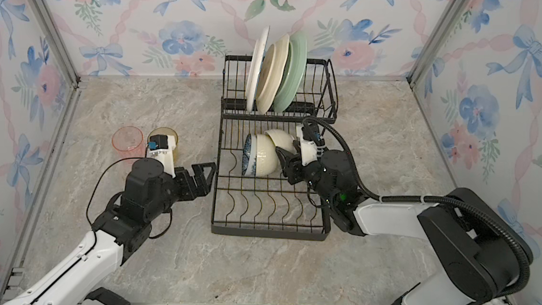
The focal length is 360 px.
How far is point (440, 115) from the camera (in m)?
1.12
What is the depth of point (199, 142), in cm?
106.2
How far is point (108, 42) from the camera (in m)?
1.16
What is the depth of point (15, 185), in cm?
92.9
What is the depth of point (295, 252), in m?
0.86
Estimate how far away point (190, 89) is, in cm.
120.6
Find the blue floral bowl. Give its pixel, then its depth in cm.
(249, 161), 90.6 cm
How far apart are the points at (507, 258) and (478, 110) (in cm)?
62.8
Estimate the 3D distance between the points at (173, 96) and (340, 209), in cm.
66.8
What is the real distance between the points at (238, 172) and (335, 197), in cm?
32.4
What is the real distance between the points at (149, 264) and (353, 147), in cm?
65.3
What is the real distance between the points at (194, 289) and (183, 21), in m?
0.74
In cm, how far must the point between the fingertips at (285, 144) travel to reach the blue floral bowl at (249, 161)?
10.3
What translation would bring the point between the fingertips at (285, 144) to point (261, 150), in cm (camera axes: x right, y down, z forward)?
-6.2, 1.4, -1.2
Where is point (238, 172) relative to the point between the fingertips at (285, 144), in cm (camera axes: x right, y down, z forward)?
-11.7, 8.3, 7.3
